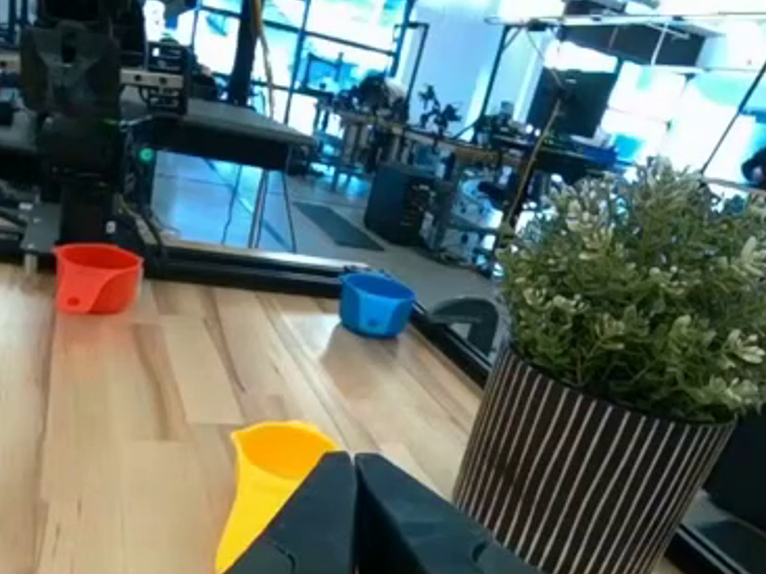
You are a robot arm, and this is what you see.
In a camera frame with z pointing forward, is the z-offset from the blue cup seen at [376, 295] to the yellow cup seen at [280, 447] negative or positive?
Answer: Negative
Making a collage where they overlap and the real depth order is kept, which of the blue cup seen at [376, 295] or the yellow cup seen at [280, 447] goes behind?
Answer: The blue cup
